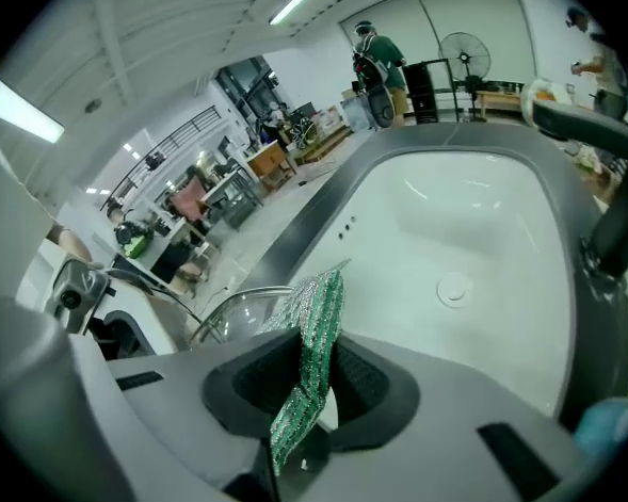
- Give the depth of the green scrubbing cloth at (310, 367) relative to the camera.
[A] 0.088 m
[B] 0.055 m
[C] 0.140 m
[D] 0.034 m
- A
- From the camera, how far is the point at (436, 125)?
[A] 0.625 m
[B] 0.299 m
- B
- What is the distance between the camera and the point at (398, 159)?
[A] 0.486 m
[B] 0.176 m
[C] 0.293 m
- C
